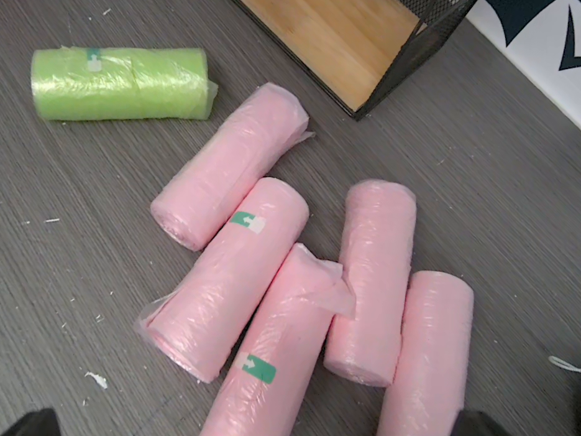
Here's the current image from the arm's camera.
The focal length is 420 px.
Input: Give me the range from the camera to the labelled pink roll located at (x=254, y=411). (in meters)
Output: 0.242m
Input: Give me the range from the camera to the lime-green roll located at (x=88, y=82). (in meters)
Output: 0.317m
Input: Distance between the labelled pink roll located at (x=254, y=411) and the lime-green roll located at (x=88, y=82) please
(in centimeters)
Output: 24.5cm
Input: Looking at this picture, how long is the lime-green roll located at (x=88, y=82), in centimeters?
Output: 13.5cm
